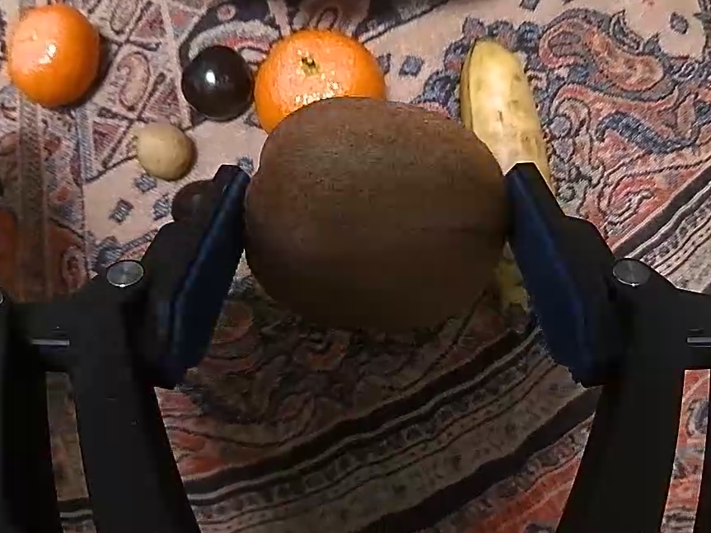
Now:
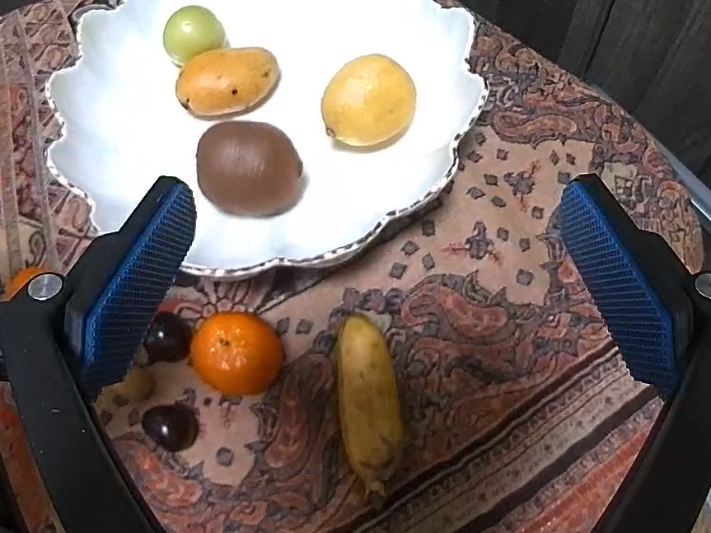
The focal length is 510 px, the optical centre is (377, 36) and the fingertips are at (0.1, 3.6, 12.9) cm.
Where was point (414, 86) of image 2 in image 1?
out of view
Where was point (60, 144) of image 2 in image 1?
out of view
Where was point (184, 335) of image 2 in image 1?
[245, 78]
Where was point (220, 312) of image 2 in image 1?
[301, 34]
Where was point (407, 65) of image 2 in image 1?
out of view
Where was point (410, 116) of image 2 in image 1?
out of view
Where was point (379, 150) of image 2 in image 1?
out of view
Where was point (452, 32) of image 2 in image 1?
out of view
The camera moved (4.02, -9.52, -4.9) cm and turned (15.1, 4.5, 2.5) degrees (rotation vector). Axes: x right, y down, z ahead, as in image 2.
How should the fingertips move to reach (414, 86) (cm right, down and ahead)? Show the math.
Same point in image 1: out of view, so can't triangulate
Depth by eye ≈ 32.0 cm
Right of the camera = (x − centre x) × depth / focal length = (414 − 377) × 32.0 / 510 = 2.3 cm
Down from the camera = (y − centre y) × depth / focal length = (86 − 36) × 32.0 / 510 = 3.1 cm
Offset = (right, down, depth) − fingertips = (2.3, 3.1, 32.0) − (0.1, 3.6, 12.9) = (2.2, -0.5, 19.1) cm
Between the fingers? no
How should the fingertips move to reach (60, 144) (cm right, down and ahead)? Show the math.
Same point in image 1: out of view, so can't triangulate
Depth by eye ≈ 26.0 cm
Right of the camera ≈ -19.1 cm
Down from the camera ≈ 6.5 cm
Offset = (right, down, depth) − fingertips = (-19.1, 6.5, 26.0) − (0.1, 3.6, 12.9) = (-19.2, 2.9, 13.1) cm
Between the fingers? no
